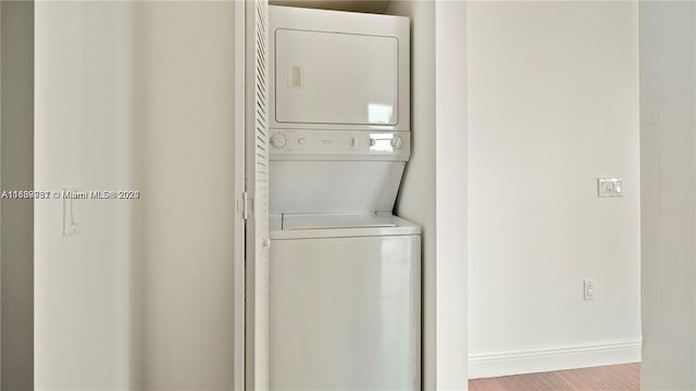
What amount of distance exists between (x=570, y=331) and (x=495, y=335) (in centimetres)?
51

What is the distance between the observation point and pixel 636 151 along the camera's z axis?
2529 millimetres

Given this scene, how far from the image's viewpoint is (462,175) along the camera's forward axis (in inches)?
66.7

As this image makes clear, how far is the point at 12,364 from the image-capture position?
1.99 ft

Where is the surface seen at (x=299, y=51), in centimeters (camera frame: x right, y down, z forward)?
(-24, -70, 196)

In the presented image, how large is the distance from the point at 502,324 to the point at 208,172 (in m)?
1.89

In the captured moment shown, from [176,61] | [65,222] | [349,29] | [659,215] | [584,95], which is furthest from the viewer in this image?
[584,95]

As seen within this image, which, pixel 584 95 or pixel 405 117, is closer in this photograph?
pixel 405 117

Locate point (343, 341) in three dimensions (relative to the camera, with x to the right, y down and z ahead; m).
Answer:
(-0.02, 0.64, 1.77)

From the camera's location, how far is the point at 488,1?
230 centimetres

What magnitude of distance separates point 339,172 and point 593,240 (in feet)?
5.42

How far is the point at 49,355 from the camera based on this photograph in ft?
2.61

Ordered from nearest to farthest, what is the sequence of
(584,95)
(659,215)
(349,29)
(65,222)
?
(659,215)
(65,222)
(349,29)
(584,95)

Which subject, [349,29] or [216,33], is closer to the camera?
[216,33]

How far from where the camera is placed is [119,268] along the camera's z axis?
1232mm

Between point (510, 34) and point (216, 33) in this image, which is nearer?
point (216, 33)

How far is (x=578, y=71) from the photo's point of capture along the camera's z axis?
2.43 metres

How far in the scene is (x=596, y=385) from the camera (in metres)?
2.25

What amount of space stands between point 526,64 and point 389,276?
1528mm

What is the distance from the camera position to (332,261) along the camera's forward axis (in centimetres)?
176

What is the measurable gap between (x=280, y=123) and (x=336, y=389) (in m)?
1.25

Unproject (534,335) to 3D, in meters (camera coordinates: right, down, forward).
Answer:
(1.12, 0.84, 2.41)

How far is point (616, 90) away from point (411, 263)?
5.87ft
